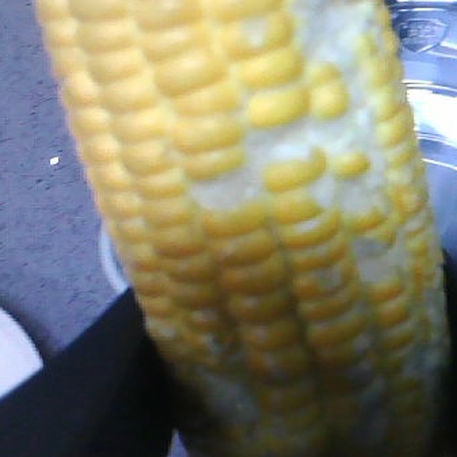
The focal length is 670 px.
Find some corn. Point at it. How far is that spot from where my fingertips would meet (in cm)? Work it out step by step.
Where the fingertips would meet: pixel (304, 300), depth ≈ 12.0 cm
Corn: pixel (212, 15), depth ≈ 7.5 cm
Forward = object depth - fingertip depth = 7.5 - 12.0 = -4.5 cm
Right of the fingertips ≈ -1.1 cm
Down from the fingertips ≈ -4.3 cm
Total distance = sqrt(forward^2 + right^2 + down^2) = sqrt((-4.5)^2 + (-1.1)^2 + (-4.3)^2) = 6.3 cm
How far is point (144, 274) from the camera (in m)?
0.09
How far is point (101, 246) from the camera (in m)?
0.41
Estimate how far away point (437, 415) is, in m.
0.07
